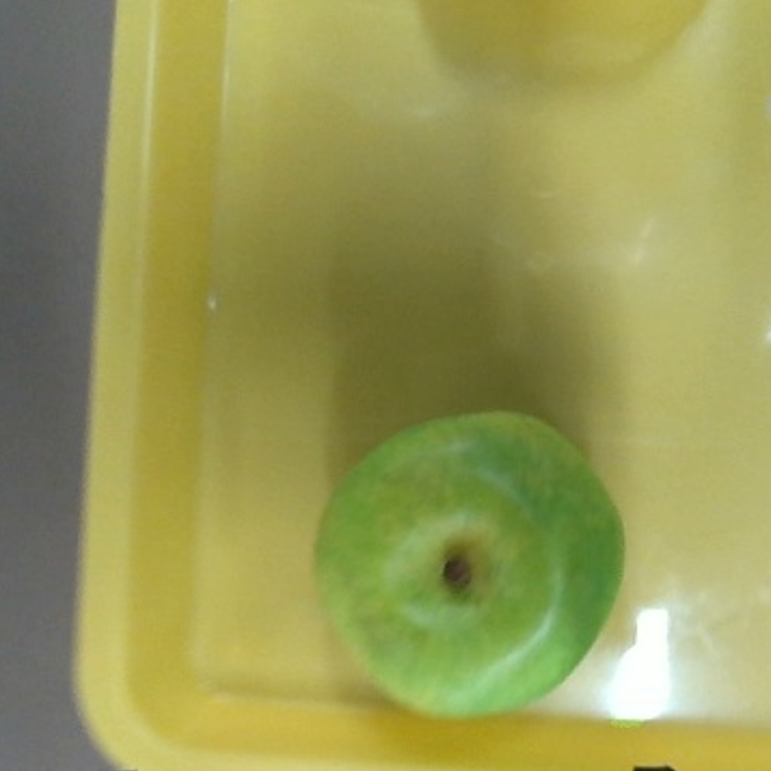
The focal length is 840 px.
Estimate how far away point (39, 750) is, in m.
0.274
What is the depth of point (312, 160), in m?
0.269
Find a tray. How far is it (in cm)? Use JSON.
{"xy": [692, 212], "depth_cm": 25.7}
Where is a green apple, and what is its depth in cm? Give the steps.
Position in the image: (471, 536)
Opposite edges: (348, 645), (596, 479)
Size in pixels = sqrt((596 - 348)^2 + (645 - 479)^2) = 298 px
Real size: about 7.2 cm
Distance = focal length * real size / size in pixels = 840 * 7.2 / 298 = 20.3 cm
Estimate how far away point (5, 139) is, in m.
0.283
